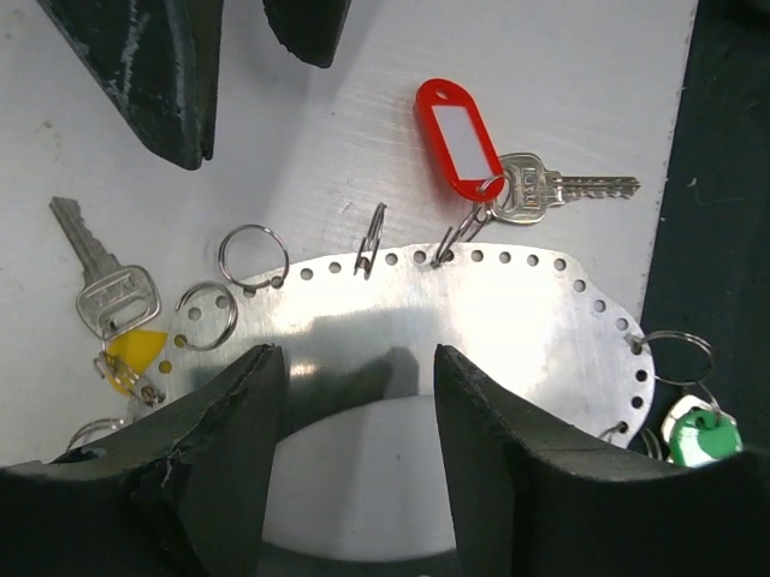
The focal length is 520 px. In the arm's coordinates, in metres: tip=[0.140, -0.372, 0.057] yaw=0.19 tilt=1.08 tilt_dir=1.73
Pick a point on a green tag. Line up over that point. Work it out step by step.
Green tag: at (704, 438)
Where the gripper would land: (353, 364)
Error right in the picture ≈ 0.119 m
Error up in the picture ≈ -0.025 m
Picture right, in the arm's axes = (cos(yaw), sin(yaw)) = (cos(0.19), sin(0.19)) = (0.982, 0.189)
Picture up, in the arm's axes = (-sin(yaw), cos(yaw)) = (-0.189, 0.982)
Move = error right × picture right + error up × picture up = 0.119 × (0.982, 0.189) + (-0.025) × (-0.189, 0.982) = (0.122, -0.002) m
New position = tip + move = (0.140, -0.372) + (0.122, -0.002) = (0.262, -0.374) m
Length of the move = √(0.122² + (-0.002)²) = 0.122 m
Lined up before the move (within 0.02 m)? 0.122 ≥ 0.02, so no
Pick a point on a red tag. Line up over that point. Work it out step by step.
Red tag: at (458, 141)
Where the gripper would land: (353, 364)
Error right in the picture ≈ 0.035 m
Error up in the picture ≈ 0.073 m
Picture right, in the arm's axes = (cos(yaw), sin(yaw)) = (cos(0.19), sin(0.19)) = (0.982, 0.189)
Picture up, in the arm's axes = (-sin(yaw), cos(yaw)) = (-0.189, 0.982)
Move = error right × picture right + error up × picture up = 0.035 × (0.982, 0.189) + 0.073 × (-0.189, 0.982) = (0.021, 0.078) m
New position = tip + move = (0.140, -0.372) + (0.021, 0.078) = (0.161, -0.294) m
Length of the move = √(0.021² + 0.078²) = 0.081 m
Lined up before the move (within 0.02 m)? 0.081 ≥ 0.02, so no
